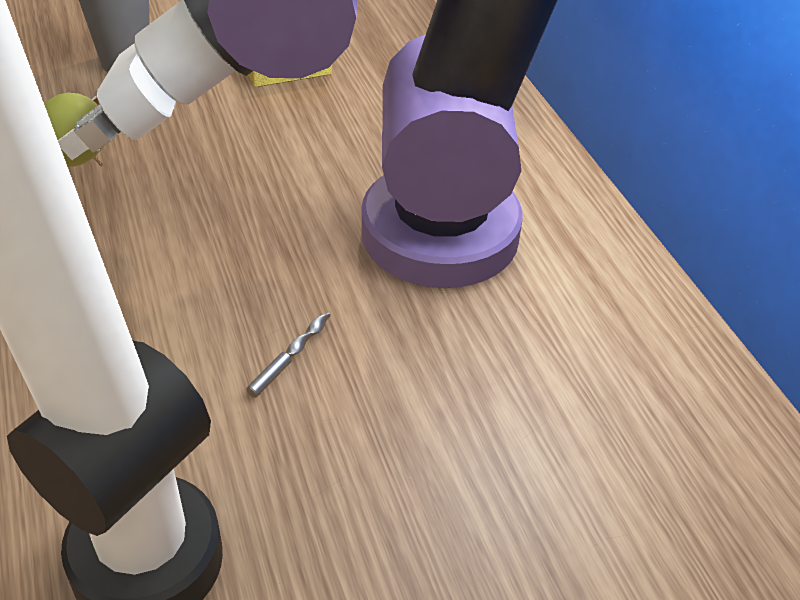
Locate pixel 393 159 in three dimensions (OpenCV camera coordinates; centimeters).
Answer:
(-0.5, -10.7, 74.3)

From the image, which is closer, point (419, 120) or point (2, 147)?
point (2, 147)

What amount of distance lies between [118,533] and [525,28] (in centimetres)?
43.0

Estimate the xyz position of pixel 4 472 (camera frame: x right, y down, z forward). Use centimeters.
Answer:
(-27.5, 12.0, 68.0)

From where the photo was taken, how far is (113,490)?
1.645ft

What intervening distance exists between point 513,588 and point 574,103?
28.60 inches

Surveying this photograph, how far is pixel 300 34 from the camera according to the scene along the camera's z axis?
2.356 feet

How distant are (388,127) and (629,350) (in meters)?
0.260

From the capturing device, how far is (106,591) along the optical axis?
58.0 cm

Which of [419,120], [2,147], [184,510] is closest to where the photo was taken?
[2,147]

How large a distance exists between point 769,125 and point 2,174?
2.224 feet

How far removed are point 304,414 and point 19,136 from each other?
1.198ft

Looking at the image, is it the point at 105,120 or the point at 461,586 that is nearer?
the point at 461,586

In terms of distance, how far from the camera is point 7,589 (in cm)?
61.7

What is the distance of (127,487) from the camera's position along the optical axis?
50.9cm

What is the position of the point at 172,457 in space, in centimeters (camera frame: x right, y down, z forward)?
(-12.4, 8.6, 53.2)

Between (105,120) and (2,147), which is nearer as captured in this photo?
(2,147)

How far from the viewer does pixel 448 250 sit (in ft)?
2.650

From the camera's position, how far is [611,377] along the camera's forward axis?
0.760 m

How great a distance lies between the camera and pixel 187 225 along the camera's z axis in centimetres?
87.3

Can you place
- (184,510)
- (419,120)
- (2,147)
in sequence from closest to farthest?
(2,147) < (184,510) < (419,120)

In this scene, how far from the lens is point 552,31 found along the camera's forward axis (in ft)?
3.984

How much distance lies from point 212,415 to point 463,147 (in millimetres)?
273
